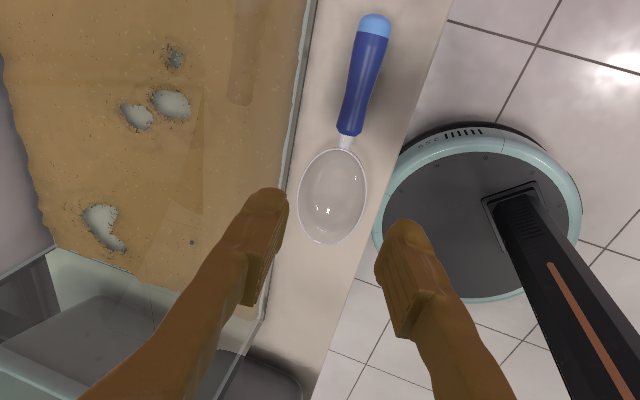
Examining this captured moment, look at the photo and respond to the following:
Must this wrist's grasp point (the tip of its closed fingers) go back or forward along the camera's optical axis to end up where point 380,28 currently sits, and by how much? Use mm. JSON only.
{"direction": "forward", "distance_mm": 103}

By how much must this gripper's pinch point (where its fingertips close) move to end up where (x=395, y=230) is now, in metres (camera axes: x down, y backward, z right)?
(-0.003, 0.008, 0.024)

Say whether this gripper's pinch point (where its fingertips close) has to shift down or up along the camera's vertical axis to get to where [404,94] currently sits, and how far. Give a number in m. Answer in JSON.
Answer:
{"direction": "up", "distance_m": 0.105}

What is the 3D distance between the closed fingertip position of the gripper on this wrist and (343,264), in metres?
0.247

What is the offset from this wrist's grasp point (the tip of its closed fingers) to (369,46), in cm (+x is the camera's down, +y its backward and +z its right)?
(-13.0, -10.7, 3.1)

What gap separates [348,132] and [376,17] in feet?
0.281

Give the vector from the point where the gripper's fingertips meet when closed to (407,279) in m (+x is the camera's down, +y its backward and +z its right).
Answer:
(0.011, 0.028, 0.023)

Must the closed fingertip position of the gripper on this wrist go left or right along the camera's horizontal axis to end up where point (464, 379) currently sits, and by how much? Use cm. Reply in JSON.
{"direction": "right", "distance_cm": 2.9}

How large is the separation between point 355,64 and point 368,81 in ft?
0.053

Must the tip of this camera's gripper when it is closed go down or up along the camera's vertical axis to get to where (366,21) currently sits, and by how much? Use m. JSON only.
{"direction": "up", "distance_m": 0.146}

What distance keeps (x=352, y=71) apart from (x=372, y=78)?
17 millimetres

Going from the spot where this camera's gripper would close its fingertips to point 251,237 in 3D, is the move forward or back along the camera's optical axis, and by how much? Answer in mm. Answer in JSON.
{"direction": "back", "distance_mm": 33}

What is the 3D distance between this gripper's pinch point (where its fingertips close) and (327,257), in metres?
0.246

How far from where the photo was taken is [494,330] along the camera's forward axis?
3.450ft

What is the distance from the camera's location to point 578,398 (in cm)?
31.4

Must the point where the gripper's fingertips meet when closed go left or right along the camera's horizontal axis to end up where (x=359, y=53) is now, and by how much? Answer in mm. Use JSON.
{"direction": "right", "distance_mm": 24}

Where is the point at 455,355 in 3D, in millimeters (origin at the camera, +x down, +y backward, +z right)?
(40, -83, 35)

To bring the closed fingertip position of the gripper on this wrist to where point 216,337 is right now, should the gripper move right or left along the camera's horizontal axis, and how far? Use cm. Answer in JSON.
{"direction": "left", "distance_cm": 3.1}

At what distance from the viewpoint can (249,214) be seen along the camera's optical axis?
0.115 metres

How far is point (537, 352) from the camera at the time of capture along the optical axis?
1047mm
